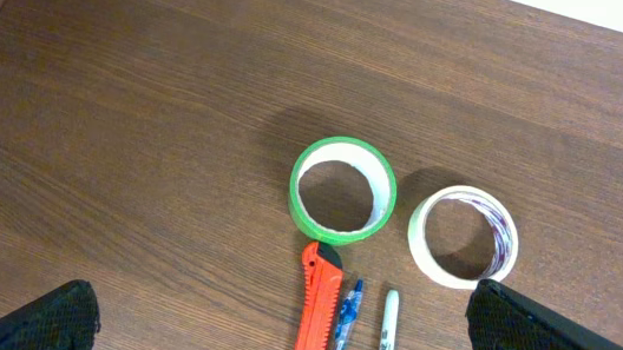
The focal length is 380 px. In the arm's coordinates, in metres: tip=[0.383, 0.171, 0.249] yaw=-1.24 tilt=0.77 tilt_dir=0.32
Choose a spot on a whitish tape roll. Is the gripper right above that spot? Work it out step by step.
Whitish tape roll: pixel (463, 237)
Spot straight below the gripper: (280, 292)
Error right in the picture ≈ 0.173 m
Error up in the picture ≈ 0.051 m
Picture right, in the arm's axes = (cos(yaw), sin(yaw)) = (cos(-1.24), sin(-1.24)) = (0.325, -0.946)
Picture up, in the arm's axes = (-sin(yaw), cos(yaw)) = (0.946, 0.325)
Move = error right * picture right + error up * picture up = 0.173 * (0.325, -0.946) + 0.051 * (0.946, 0.325) = (0.104, -0.147) m
Target = tip + move = (0.383, 0.171) + (0.104, -0.147) = (0.487, 0.024) m
Distance to move = sqrt(0.104^2 + (-0.147)^2) = 0.180 m
Lined up (within 0.02 m)? 0.180 >= 0.02, so no
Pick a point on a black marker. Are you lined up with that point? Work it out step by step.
Black marker: pixel (387, 334)
Spot straight below the gripper: (280, 292)
Error right in the picture ≈ 0.092 m
Error up in the picture ≈ -0.034 m
Picture right, in the arm's axes = (cos(yaw), sin(yaw)) = (cos(-1.24), sin(-1.24)) = (0.325, -0.946)
Picture up, in the arm's axes = (-sin(yaw), cos(yaw)) = (0.946, 0.325)
Move = error right * picture right + error up * picture up = 0.092 * (0.325, -0.946) + (-0.034) * (0.946, 0.325) = (-0.002, -0.098) m
Target = tip + move = (0.383, 0.171) + (-0.002, -0.098) = (0.381, 0.073) m
Distance to move = sqrt((-0.002)^2 + (-0.098)^2) = 0.098 m
Lined up (within 0.02 m)? 0.098 >= 0.02, so no
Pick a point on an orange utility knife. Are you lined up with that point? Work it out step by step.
Orange utility knife: pixel (314, 311)
Spot straight below the gripper: (280, 292)
Error right in the picture ≈ 0.030 m
Error up in the picture ≈ -0.015 m
Picture right, in the arm's axes = (cos(yaw), sin(yaw)) = (cos(-1.24), sin(-1.24)) = (0.325, -0.946)
Picture up, in the arm's axes = (-sin(yaw), cos(yaw)) = (0.946, 0.325)
Move = error right * picture right + error up * picture up = 0.030 * (0.325, -0.946) + (-0.015) * (0.946, 0.325) = (-0.004, -0.033) m
Target = tip + move = (0.383, 0.171) + (-0.004, -0.033) = (0.379, 0.138) m
Distance to move = sqrt((-0.004)^2 + (-0.033)^2) = 0.033 m
Lined up (within 0.02 m)? 0.033 >= 0.02, so no
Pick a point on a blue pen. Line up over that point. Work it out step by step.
Blue pen: pixel (345, 322)
Spot straight below the gripper: (280, 292)
Error right in the picture ≈ 0.056 m
Error up in the picture ≈ -0.024 m
Picture right, in the arm's axes = (cos(yaw), sin(yaw)) = (cos(-1.24), sin(-1.24)) = (0.325, -0.946)
Picture up, in the arm's axes = (-sin(yaw), cos(yaw)) = (0.946, 0.325)
Move = error right * picture right + error up * picture up = 0.056 * (0.325, -0.946) + (-0.024) * (0.946, 0.325) = (-0.005, -0.061) m
Target = tip + move = (0.383, 0.171) + (-0.005, -0.061) = (0.378, 0.110) m
Distance to move = sqrt((-0.005)^2 + (-0.061)^2) = 0.061 m
Lined up to begin with (within 0.02 m)? 0.061 >= 0.02, so no
